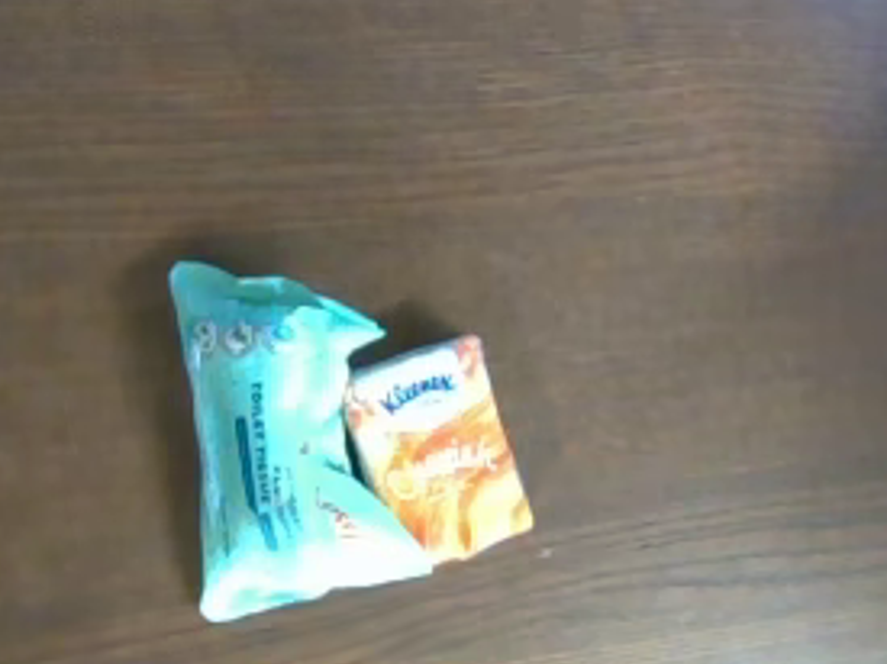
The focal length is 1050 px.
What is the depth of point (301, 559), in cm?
36.0
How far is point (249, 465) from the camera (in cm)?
35.0
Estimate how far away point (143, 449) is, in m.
0.39
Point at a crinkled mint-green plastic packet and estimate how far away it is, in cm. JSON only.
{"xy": [301, 533], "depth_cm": 35.5}
